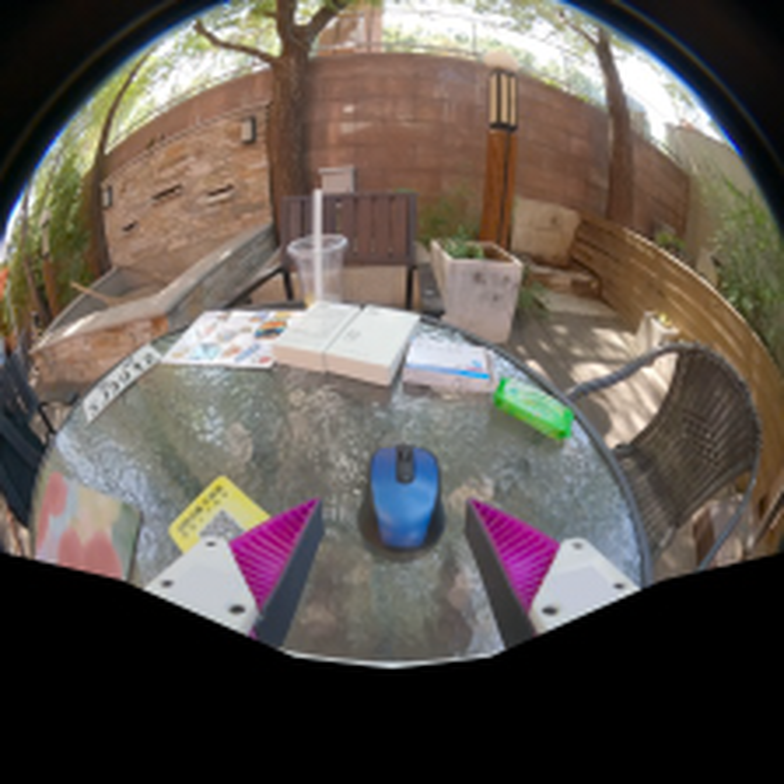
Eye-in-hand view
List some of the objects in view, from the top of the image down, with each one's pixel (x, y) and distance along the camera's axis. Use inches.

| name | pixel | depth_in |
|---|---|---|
| brown wooden chair | [379, 229] | 36.6 |
| clear plastic cup | [334, 246] | 15.4 |
| white planter | [481, 295] | 59.4 |
| sticker sheet | [215, 337] | 16.0 |
| green plastic pack | [512, 397] | 11.7 |
| yellow card | [222, 509] | 8.5 |
| blue computer mouse | [404, 509] | 7.5 |

